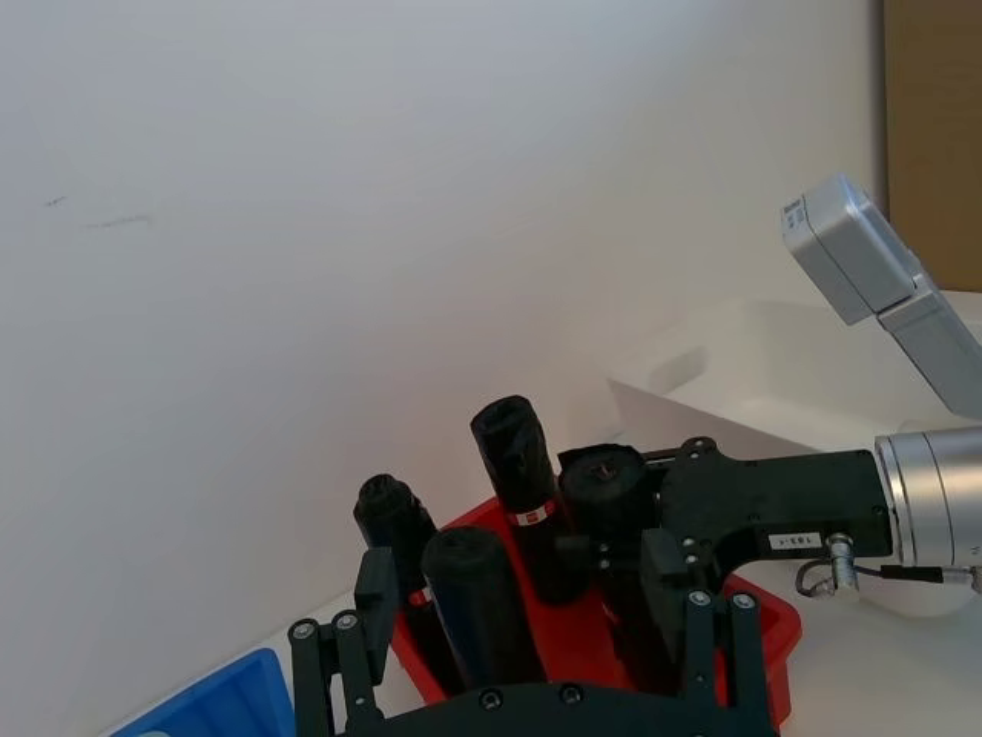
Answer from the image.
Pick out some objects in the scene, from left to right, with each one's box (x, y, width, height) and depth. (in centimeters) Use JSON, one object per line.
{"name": "blue plastic bin", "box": [114, 648, 181, 89], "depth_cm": 39.2}
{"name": "red plastic bin", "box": [393, 499, 408, 227], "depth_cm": 42.0}
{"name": "brown cardboard box", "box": [884, 0, 98, 292], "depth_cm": 68.3}

